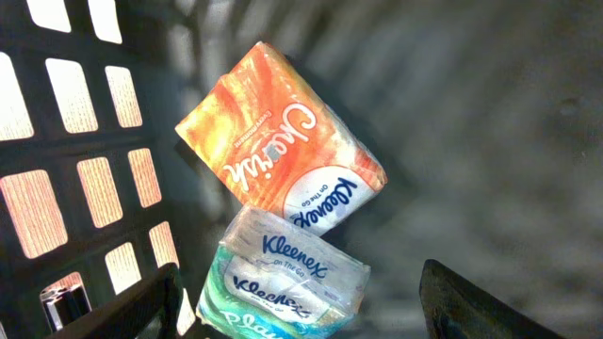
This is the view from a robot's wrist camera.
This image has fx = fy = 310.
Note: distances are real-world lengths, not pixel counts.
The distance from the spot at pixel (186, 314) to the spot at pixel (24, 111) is 10.7 centimeters.
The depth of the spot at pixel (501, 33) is 12.3 centimeters.
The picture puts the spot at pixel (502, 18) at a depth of 12.2 centimeters.
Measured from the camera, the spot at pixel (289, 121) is 11.4 centimeters away.
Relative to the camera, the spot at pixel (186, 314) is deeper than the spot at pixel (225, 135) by 2.8 centimeters.
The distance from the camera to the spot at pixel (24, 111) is 9.1 centimeters.
